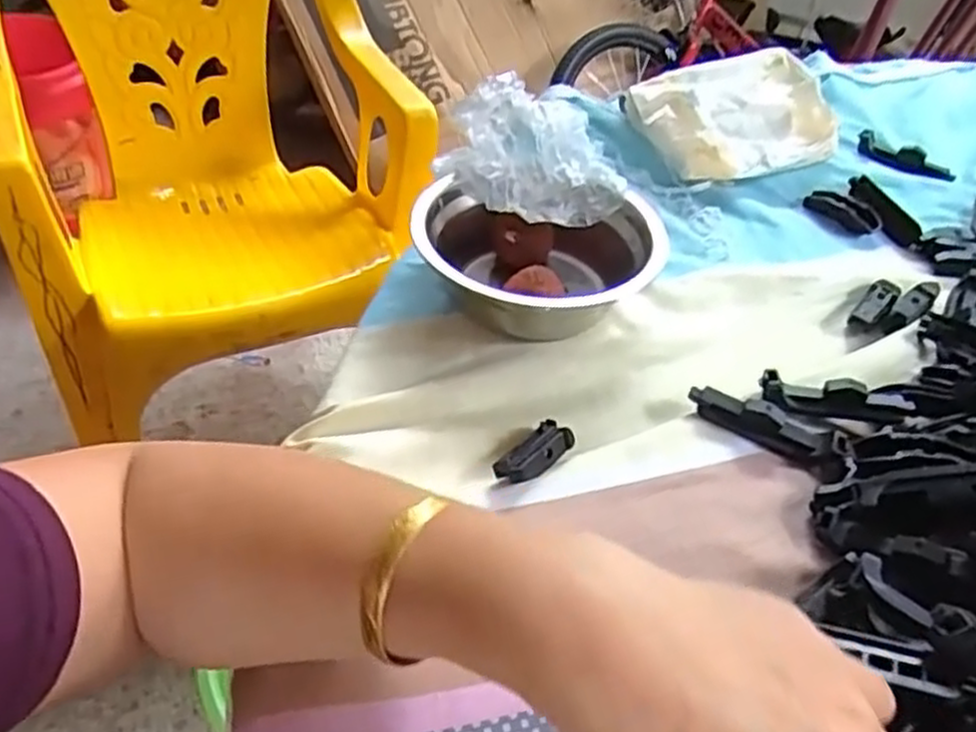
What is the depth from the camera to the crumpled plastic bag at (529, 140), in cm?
43.9
